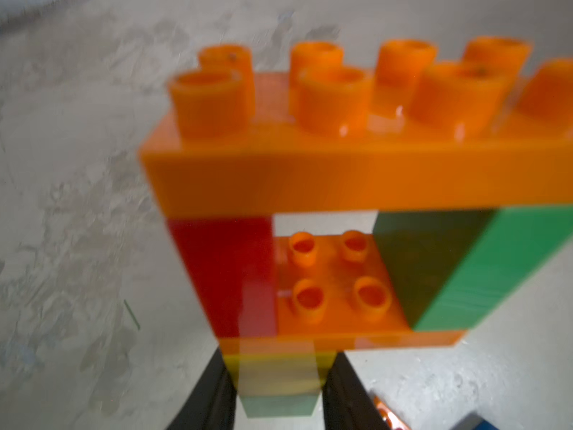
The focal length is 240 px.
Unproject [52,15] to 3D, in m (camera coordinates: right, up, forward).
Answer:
(-0.298, 0.239, 0.292)

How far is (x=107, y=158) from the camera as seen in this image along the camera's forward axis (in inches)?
9.39

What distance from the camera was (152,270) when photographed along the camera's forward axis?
0.209 meters

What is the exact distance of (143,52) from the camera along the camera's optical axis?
27.0 centimetres

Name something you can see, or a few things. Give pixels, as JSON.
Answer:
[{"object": "upright lego assembly", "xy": [359, 178]}]

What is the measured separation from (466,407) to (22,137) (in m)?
0.466

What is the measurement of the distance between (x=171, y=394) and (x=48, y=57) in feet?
1.221

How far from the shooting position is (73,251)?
0.217m

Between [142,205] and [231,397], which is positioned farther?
[142,205]

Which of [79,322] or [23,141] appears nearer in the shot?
[79,322]

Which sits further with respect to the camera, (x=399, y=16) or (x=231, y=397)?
(x=399, y=16)

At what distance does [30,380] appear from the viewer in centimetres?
19.3

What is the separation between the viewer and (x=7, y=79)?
27.0 cm

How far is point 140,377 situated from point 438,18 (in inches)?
17.20

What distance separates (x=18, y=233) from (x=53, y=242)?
0.124 feet

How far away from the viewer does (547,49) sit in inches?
9.82

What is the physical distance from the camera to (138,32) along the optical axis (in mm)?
278

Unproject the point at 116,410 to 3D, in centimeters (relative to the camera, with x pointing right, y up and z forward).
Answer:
(-13.0, -14.0, 18.5)
